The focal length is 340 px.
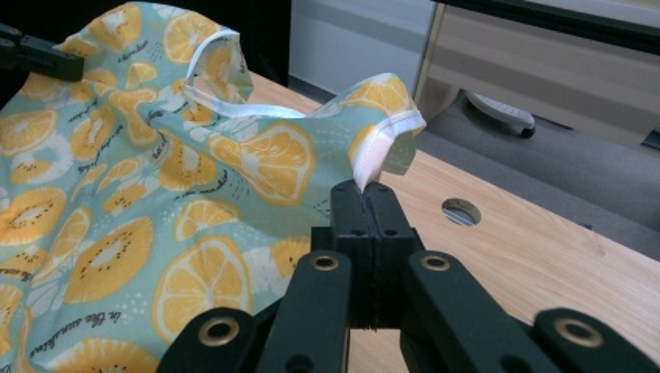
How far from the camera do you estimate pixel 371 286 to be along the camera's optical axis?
82mm

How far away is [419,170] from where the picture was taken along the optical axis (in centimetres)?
48.7

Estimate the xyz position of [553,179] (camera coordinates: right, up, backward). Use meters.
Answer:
(0.960, 0.028, -1.441)

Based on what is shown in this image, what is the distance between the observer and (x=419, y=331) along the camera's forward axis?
6.9cm

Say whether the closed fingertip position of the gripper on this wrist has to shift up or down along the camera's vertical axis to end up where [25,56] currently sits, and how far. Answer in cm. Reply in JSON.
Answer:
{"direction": "up", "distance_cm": 10.9}

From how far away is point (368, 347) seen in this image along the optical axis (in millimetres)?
291

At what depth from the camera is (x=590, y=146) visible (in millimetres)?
1665

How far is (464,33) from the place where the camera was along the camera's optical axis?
4.095 feet

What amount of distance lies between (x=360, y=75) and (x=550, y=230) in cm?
130.9

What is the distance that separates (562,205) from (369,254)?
1539 mm

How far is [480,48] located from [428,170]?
0.988 meters

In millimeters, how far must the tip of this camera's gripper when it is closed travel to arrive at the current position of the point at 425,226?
313

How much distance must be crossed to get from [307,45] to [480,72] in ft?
2.707

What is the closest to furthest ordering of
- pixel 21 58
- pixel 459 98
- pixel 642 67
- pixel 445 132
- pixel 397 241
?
1. pixel 397 241
2. pixel 21 58
3. pixel 642 67
4. pixel 445 132
5. pixel 459 98

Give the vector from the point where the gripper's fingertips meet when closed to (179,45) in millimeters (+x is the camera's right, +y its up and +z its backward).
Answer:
(-128, 118, -155)

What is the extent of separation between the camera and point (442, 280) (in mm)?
64

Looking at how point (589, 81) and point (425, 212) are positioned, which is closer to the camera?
point (425, 212)

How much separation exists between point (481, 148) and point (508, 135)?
22.2 centimetres

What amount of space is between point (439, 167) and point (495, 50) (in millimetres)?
962

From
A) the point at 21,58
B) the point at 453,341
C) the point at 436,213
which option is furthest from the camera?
the point at 436,213

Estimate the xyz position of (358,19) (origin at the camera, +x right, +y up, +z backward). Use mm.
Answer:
(126, 716, -1445)

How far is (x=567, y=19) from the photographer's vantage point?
2.908 ft

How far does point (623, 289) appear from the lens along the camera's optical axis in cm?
35.5

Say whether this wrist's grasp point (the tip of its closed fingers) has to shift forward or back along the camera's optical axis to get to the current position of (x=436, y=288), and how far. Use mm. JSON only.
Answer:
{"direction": "back", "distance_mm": 50}

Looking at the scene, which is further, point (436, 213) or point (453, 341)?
point (436, 213)

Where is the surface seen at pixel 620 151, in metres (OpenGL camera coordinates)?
(1.431, 0.171, -1.651)

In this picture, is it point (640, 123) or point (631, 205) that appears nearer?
point (640, 123)
